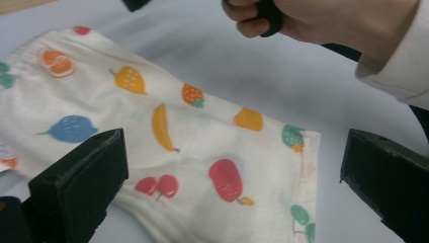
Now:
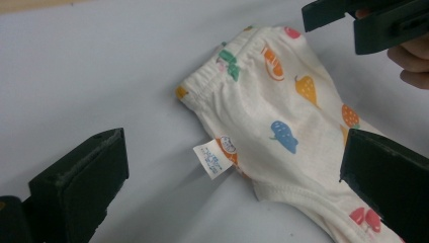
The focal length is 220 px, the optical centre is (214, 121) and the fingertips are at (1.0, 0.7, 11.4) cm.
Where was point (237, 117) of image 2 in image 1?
[14, 123]
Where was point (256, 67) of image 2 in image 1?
[35, 70]
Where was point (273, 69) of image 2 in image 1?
[51, 68]
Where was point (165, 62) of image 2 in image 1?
out of view
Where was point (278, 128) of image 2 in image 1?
[66, 122]
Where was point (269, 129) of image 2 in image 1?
[51, 125]
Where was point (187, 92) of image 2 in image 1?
out of view
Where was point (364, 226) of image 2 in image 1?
[156, 194]
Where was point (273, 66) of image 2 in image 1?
[51, 65]
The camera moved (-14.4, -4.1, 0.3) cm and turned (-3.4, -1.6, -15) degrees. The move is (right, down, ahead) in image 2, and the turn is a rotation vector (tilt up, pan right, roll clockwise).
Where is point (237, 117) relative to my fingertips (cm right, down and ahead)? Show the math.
Same point in image 1: (14, 123)
Lens distortion: small
Corrected for the turn = (14, 123) rotated by (3.4, 1.6, 15) degrees = (31, 60)
Disparity in x = 31 − 237 = -206 px
Pixels from centre = 31 − 214 = -183 px
Depth = (focal length × move right − pixels from centre × move ahead) ÷ disparity = (220 × (-14.4) − (-183) × 0.3) ÷ (-206) = (-3168 − (-54.9)) ÷ (-206) = -3113.1 ÷ (-206) = 15.1 cm
Right of the camera = (x − centre x) × depth ÷ focal length = (237 − 214) × 15.1 ÷ 220 = 1.6 cm
Down from the camera = (y − centre y) × depth ÷ focal length = (117 − 121) × 15.1 ÷ 220 = -0.3 cm
From the fingertips = (right, down, depth) − fingertips = (1.6, -0.3, 15.1) − (1.0, 0.7, 11.4) = (0.6, -1.0, 3.7) cm
Between the fingers? no
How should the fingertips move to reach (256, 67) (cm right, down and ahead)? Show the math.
Same point in image 1: (35, 70)
Lens distortion: small
Corrected for the turn = (35, 70) rotated by (3.4, 1.6, 15) degrees = (62, 13)
Disparity in x = 62 − 256 = -194 px
Pixels from centre = 62 − 214 = -152 px
Depth = (focal length × move right − pixels from centre × move ahead) ÷ disparity = (220 × (-14.4) − (-152) × 0.3) ÷ (-194) = (-3168 − (-45.6)) ÷ (-194) = -3122.4 ÷ (-194) = 16.1 cm
Right of the camera = (x − centre x) × depth ÷ focal length = (256 − 214) × 16.1 ÷ 220 = 3.1 cm
Down from the camera = (y − centre y) × depth ÷ focal length = (67 − 121) × 16.1 ÷ 220 = -4.0 cm
From the fingertips = (right, down, depth) − fingertips = (3.1, -4.0, 16.1) − (1.0, 0.7, 11.4) = (2.1, -4.7, 4.7) cm
Between the fingers? no
